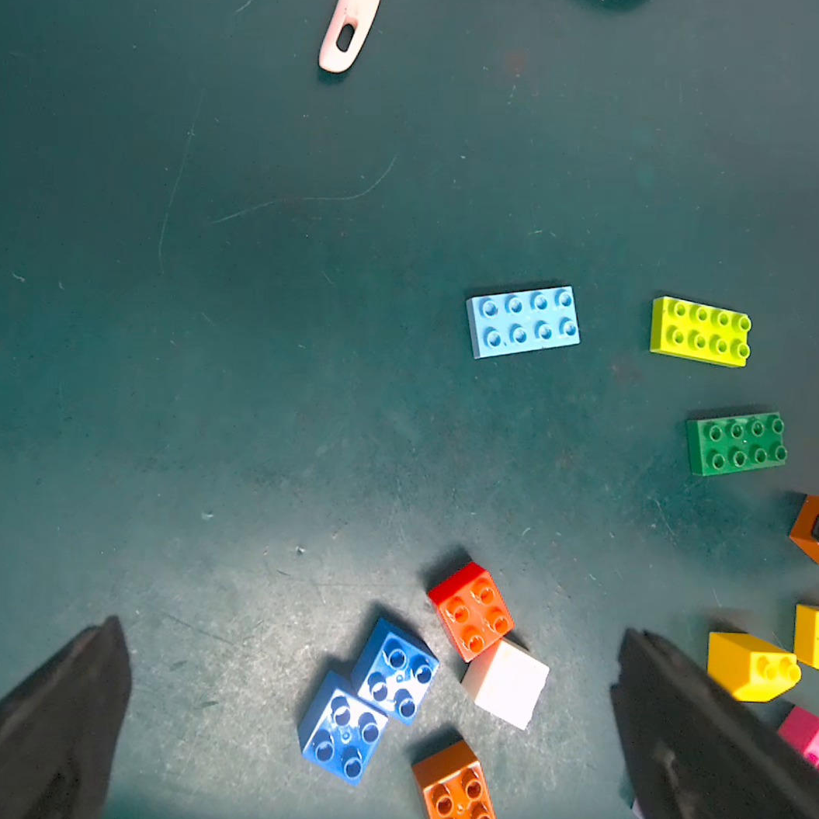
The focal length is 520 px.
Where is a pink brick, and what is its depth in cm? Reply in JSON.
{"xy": [808, 733], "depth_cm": 31.0}
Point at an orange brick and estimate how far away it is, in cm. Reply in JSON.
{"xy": [451, 778], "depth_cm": 25.9}
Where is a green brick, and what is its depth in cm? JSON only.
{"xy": [725, 442], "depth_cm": 31.4}
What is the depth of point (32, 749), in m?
0.073
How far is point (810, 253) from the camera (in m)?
0.350
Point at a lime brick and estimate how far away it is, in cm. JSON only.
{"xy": [694, 331], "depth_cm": 31.4}
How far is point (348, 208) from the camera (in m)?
0.283
